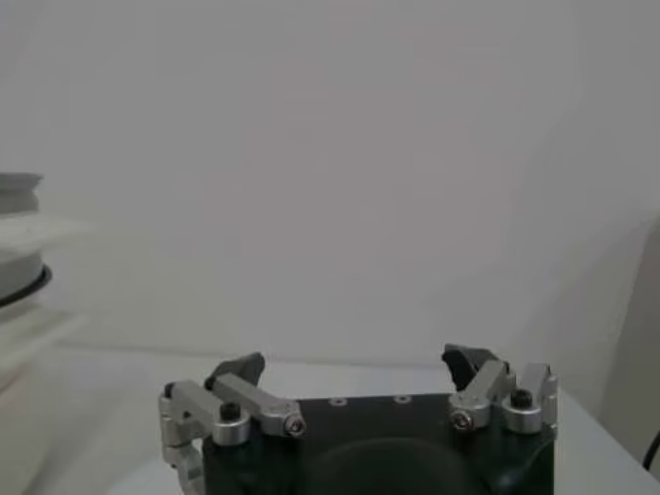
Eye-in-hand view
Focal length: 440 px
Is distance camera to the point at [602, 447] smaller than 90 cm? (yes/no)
yes

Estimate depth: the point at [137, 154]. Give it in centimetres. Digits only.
53.3

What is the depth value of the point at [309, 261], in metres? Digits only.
0.546

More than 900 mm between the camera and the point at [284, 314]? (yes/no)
no

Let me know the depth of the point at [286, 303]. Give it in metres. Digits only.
0.558

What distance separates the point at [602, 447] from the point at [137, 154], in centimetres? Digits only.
57.8

